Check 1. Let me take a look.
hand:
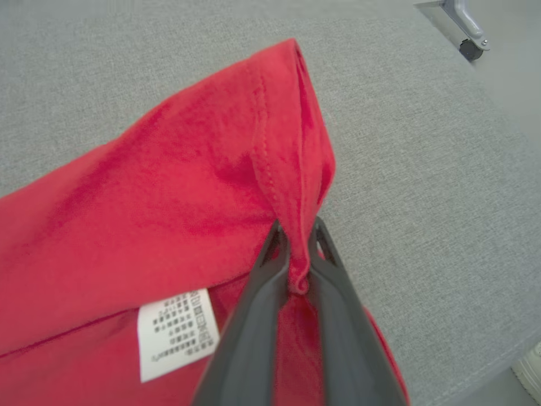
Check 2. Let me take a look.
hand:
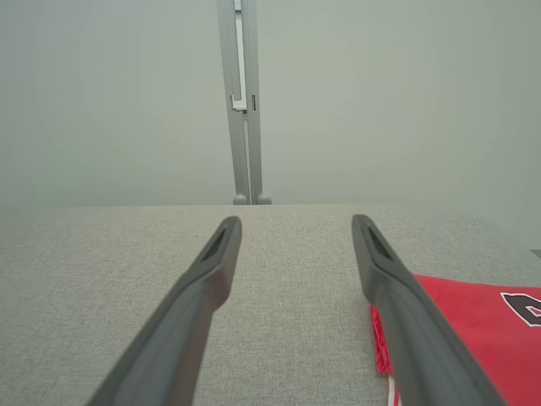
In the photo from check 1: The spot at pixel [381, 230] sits 7.3 inches from the camera.
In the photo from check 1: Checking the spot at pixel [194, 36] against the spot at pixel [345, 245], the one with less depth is the spot at pixel [345, 245].
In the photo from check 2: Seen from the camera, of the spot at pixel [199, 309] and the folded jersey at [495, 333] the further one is the folded jersey at [495, 333].
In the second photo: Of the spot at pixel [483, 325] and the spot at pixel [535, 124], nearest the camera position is the spot at pixel [483, 325].
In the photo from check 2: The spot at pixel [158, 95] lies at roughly 26.2 inches from the camera.
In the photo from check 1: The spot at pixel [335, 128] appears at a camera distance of 8.3 inches.
